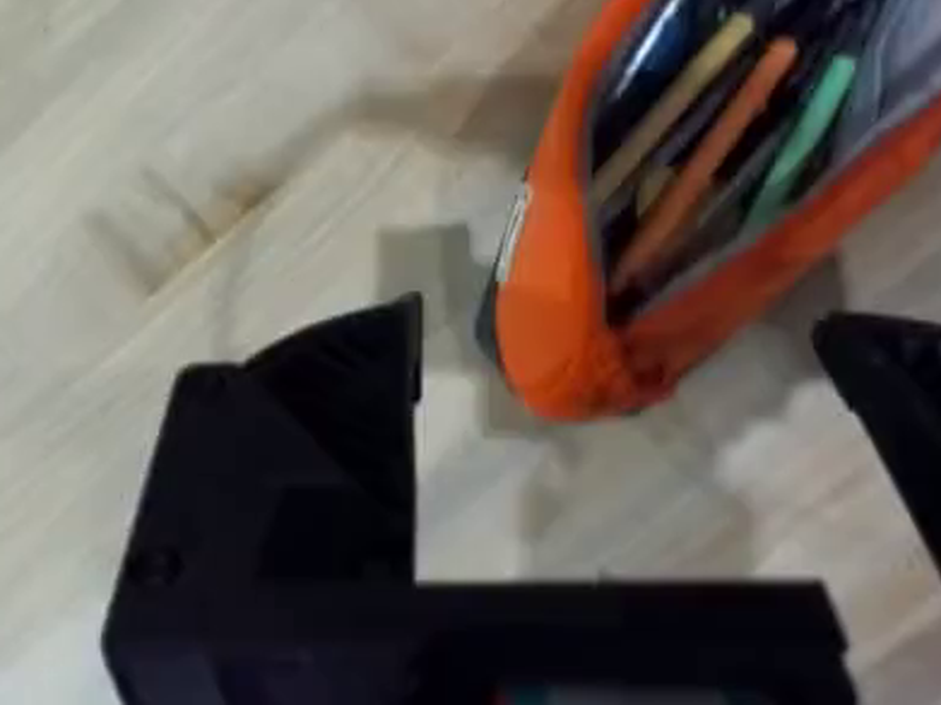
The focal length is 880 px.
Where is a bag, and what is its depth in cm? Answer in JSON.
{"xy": [773, 83], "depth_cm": 32.3}
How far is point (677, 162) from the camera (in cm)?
32.9
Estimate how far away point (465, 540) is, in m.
0.39
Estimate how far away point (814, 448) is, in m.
0.37
